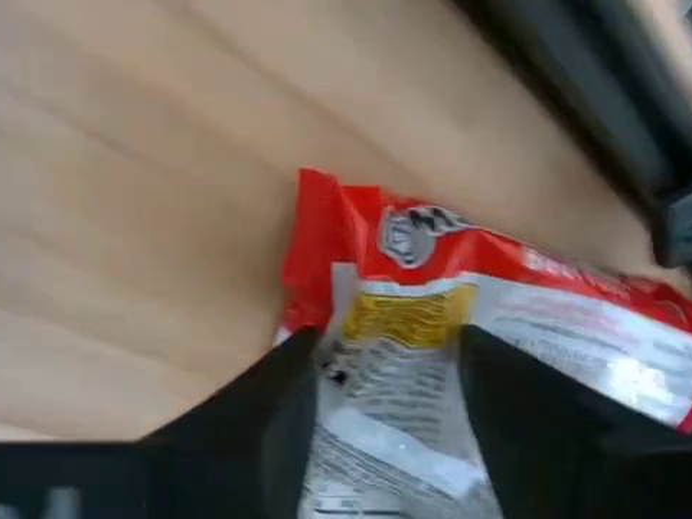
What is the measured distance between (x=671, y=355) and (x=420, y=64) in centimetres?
11.0

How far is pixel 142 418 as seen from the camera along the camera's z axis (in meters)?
0.135

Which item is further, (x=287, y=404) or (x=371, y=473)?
(x=371, y=473)

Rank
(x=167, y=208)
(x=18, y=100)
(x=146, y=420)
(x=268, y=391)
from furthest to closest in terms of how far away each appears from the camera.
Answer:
1. (x=146, y=420)
2. (x=167, y=208)
3. (x=18, y=100)
4. (x=268, y=391)

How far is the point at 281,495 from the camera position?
0.072 meters

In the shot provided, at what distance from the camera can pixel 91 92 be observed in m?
0.097

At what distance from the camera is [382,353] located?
0.341 ft

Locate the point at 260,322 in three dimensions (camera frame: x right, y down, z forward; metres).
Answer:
(-0.025, 0.018, 0.136)

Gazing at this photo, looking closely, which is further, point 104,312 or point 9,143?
point 104,312

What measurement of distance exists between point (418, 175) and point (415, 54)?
1.27 inches

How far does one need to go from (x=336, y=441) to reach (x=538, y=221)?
0.103 meters

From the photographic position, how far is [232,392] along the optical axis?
0.236 ft

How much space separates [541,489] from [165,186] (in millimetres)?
98

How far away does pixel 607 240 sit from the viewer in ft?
0.584

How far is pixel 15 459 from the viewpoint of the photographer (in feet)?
0.115

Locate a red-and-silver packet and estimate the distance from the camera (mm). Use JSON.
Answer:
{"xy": [498, 312], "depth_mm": 108}

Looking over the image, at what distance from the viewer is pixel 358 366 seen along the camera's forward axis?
0.104 meters

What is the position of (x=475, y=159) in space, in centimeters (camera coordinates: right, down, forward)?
(3.9, -3.0, 14.0)
